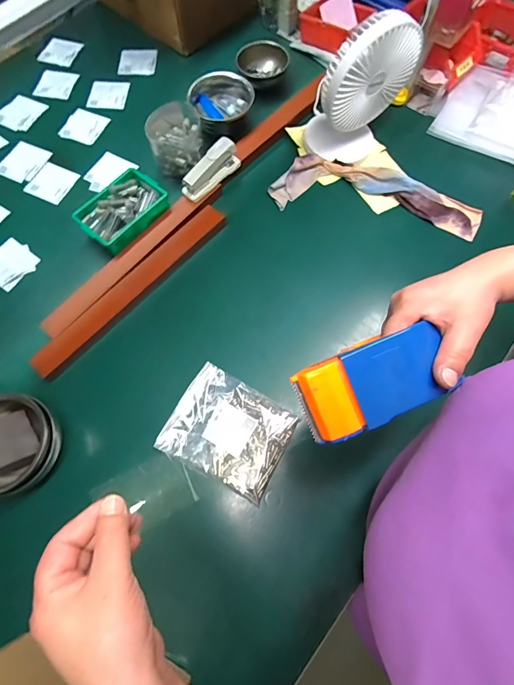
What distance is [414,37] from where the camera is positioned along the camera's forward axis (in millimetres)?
534

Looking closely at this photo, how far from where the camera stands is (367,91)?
1.947 feet

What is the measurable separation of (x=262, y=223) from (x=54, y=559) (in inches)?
23.25

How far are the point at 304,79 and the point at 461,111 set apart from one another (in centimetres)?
34.7

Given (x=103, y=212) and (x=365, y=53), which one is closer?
(x=365, y=53)

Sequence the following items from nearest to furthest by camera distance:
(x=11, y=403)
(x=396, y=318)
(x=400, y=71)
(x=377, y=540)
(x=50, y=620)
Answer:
(x=50, y=620), (x=377, y=540), (x=396, y=318), (x=11, y=403), (x=400, y=71)

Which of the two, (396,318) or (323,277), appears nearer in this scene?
(396,318)

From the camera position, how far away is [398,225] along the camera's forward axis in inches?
26.26

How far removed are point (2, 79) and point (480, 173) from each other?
3.477ft

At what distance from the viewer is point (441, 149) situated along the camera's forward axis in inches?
28.21

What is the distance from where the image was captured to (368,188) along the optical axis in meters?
0.678

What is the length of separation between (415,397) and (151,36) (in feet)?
3.374

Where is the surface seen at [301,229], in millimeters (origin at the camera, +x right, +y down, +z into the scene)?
(85, -214, 680)

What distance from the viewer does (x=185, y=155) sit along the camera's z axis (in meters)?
0.669

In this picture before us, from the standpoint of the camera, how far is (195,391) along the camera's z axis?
54.6 centimetres

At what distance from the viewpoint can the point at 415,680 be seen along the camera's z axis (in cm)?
19.1

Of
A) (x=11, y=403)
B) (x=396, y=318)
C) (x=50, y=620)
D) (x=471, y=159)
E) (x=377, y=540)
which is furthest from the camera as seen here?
(x=471, y=159)

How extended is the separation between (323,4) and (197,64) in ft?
1.004

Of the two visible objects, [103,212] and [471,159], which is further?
[471,159]

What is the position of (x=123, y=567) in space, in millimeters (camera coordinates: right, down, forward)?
(-83, 140, 221)

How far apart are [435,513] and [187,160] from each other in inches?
26.63

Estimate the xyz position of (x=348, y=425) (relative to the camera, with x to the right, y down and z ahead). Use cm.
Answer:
(7.0, 6.4, 27.4)

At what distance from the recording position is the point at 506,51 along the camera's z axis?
72.8cm
